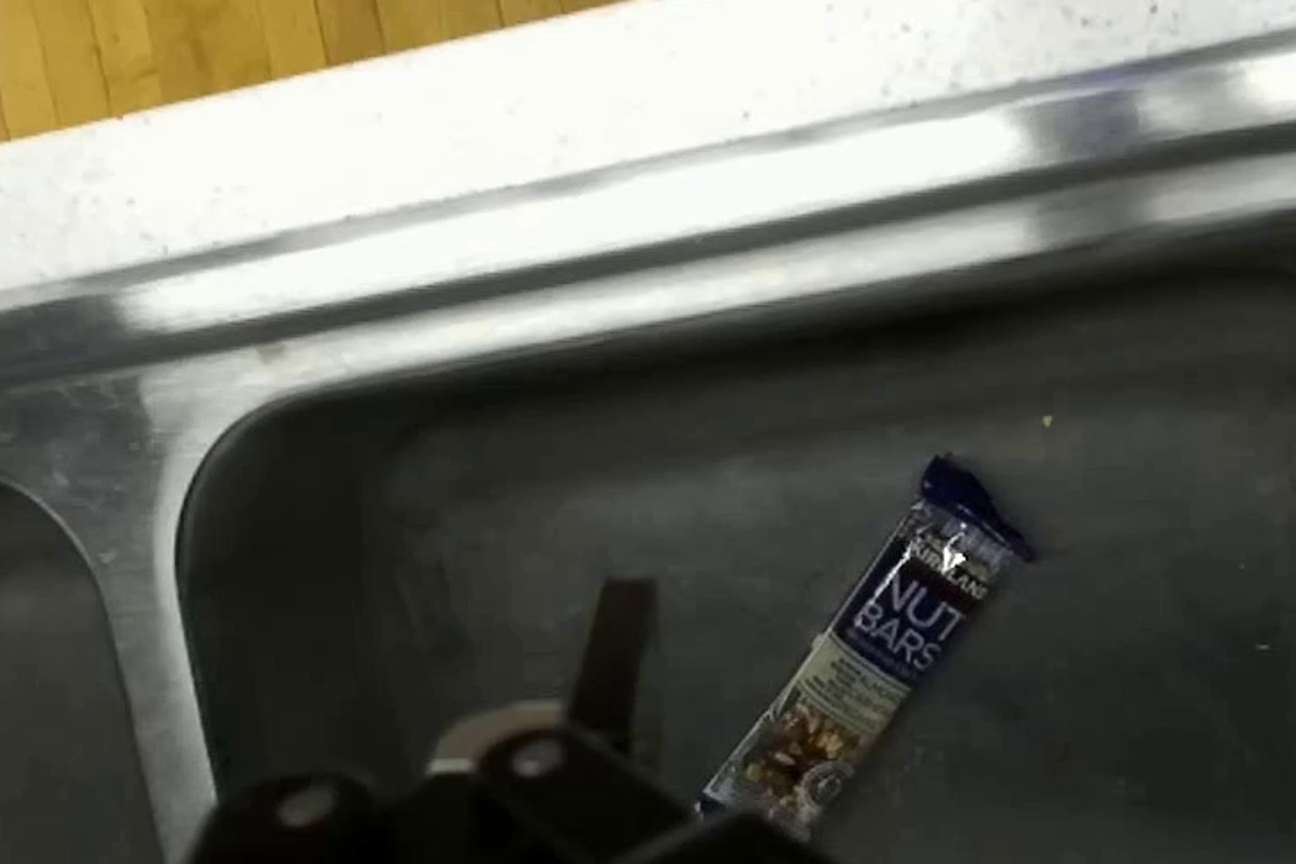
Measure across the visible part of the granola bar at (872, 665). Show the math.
Actual size ≈ 3.7 cm
Edges: (822, 630), (911, 693)
Apparent size = sqrt((911 - 822)^2 + (693 - 630)^2) = 109 px
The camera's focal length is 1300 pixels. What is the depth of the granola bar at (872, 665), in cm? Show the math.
Distance from the camera = focal length * actual size / apparent size = 1300 * 3.7 / 109 = 44.1 cm
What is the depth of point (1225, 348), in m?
0.421
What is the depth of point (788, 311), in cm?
33.2
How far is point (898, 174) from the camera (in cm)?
31.0
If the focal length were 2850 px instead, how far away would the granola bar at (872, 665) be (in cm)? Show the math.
Distance from the camera = focal length * actual size / apparent size = 2850 * 3.7 / 109 = 96.7 cm
